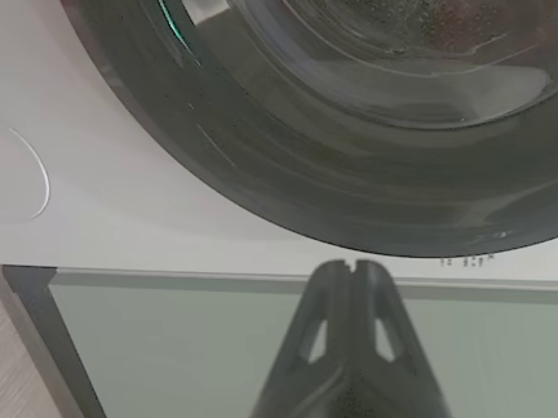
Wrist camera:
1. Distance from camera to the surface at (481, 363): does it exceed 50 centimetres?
yes
